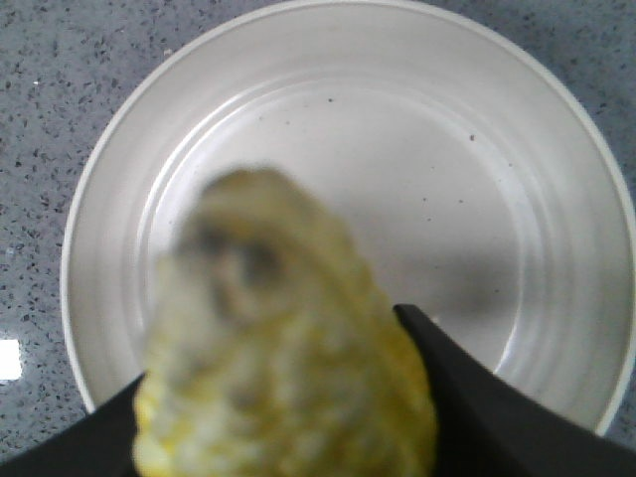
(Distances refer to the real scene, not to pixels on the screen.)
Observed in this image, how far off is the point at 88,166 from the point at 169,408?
0.135 metres

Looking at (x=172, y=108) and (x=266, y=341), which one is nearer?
(x=266, y=341)

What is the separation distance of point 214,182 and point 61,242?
3.38 inches

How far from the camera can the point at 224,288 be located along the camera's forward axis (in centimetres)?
6.4

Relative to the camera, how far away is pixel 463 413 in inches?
2.89

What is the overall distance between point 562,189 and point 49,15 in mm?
222

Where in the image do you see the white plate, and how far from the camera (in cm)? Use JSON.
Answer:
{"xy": [516, 199], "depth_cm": 18.3}

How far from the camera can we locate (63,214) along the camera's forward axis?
21.6cm

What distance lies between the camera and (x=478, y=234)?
0.188 meters

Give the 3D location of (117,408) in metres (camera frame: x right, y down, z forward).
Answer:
(-0.029, 0.029, 0.076)

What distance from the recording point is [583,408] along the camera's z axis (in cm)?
16.7

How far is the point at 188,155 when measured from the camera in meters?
0.193

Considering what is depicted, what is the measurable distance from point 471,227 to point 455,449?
132mm

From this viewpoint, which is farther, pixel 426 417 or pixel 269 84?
pixel 269 84

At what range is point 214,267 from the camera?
64 mm

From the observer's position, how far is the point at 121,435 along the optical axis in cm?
6.8

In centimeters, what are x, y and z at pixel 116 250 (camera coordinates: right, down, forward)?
(-7.3, 1.3, 19.1)
